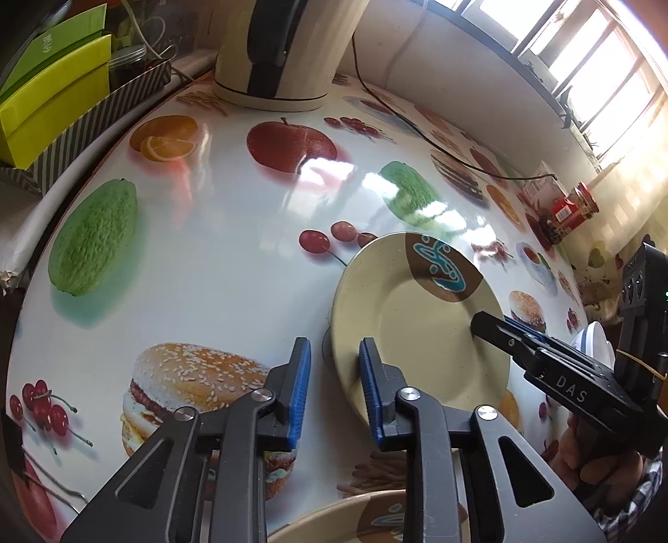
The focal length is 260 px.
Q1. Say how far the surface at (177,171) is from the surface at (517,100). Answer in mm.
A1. 598

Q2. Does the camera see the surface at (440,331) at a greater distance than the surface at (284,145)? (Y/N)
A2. N

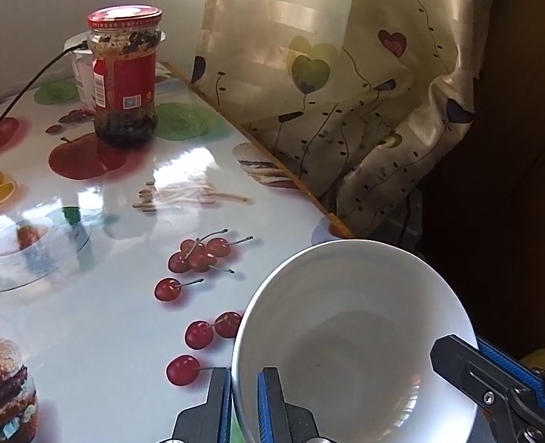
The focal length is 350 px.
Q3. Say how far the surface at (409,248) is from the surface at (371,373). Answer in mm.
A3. 543

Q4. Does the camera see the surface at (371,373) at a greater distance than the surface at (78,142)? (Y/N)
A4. N

